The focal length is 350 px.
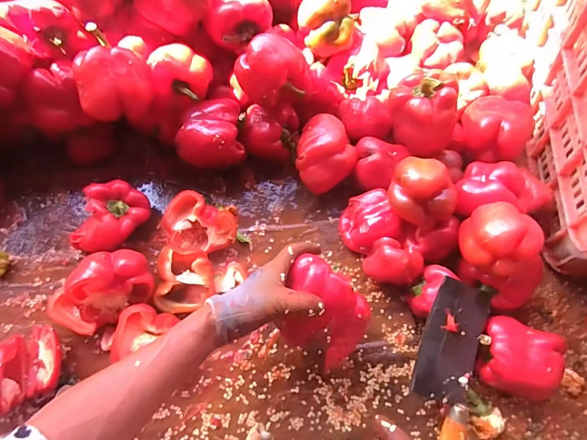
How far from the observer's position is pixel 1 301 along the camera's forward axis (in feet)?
1.713

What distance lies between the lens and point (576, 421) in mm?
502

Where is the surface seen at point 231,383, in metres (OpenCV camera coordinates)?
(-0.086, 0.226, 0.490)

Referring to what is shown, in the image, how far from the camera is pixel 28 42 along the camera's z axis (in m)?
0.476

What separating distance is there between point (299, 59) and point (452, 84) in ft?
0.706

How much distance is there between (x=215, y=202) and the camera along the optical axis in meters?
0.584

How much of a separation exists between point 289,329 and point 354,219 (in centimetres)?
20.3

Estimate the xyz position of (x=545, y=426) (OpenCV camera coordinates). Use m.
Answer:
(0.352, 0.289, 0.496)

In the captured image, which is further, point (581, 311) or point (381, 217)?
point (581, 311)

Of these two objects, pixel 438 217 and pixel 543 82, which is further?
pixel 543 82

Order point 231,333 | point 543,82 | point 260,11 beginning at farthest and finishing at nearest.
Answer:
point 543,82
point 260,11
point 231,333

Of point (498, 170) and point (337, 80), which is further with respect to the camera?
point (337, 80)

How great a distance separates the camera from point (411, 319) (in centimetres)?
52.6

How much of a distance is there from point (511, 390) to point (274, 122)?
0.491 m

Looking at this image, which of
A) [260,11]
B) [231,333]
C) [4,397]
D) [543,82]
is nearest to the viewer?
[231,333]

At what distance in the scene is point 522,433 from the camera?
1.619 ft

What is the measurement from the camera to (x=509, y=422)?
494 mm

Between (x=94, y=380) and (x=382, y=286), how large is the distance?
391 mm

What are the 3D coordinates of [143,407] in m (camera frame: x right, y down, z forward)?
(-0.131, 0.164, 0.310)

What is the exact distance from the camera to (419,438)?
0.473 metres

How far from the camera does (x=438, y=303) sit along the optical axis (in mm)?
462

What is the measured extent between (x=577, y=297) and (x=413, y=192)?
0.350 m

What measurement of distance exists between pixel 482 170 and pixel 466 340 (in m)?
0.237
